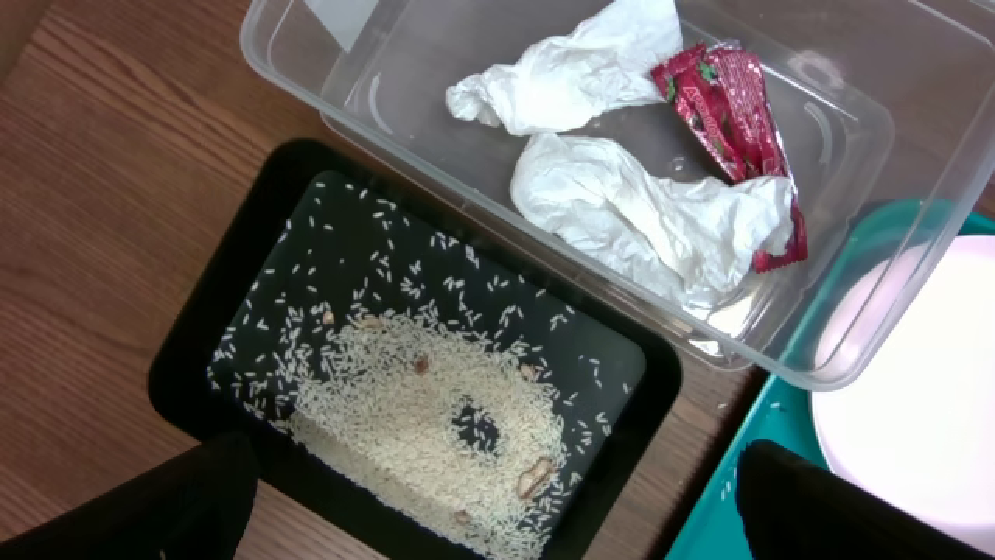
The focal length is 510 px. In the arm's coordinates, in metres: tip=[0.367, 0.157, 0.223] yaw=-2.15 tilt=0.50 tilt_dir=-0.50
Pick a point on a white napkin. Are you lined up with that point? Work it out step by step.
White napkin: pixel (579, 77)
Where the gripper would land: (514, 350)
Error right in the image: about 0.036 m
Error up in the image: about 0.160 m
Image right, in the arm's axes = (cos(yaw), sin(yaw)) = (cos(-2.15), sin(-2.15)) = (-0.547, -0.837)
Image up, in the arm's axes = (-sin(yaw), cos(yaw)) = (0.837, -0.547)
Move = error right * image right + error up * image up = 0.036 * (-0.547, -0.837) + 0.160 * (0.837, -0.547) = (0.114, -0.118) m
Goal = tip + move = (0.367, 0.157) + (0.114, -0.118) = (0.481, 0.039) m
Length of the move = sqrt(0.114^2 + (-0.118)^2) = 0.164 m
Lined up (within 0.02 m)? 0.164 >= 0.02, so no
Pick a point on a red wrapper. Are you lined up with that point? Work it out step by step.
Red wrapper: pixel (709, 78)
Where the gripper would land: (514, 350)
Error right in the image: about 0.108 m
Error up in the image: about 0.156 m
Image right, in the arm's axes = (cos(yaw), sin(yaw)) = (cos(-2.15), sin(-2.15)) = (-0.547, -0.837)
Image up, in the arm's axes = (-sin(yaw), cos(yaw)) = (0.837, -0.547)
Move = error right * image right + error up * image up = 0.108 * (-0.547, -0.837) + 0.156 * (0.837, -0.547) = (0.071, -0.176) m
Goal = tip + move = (0.367, 0.157) + (0.071, -0.176) = (0.438, -0.019) m
Length of the move = sqrt(0.071^2 + (-0.176)^2) = 0.190 m
Lined up (within 0.02 m)? 0.190 >= 0.02, so no
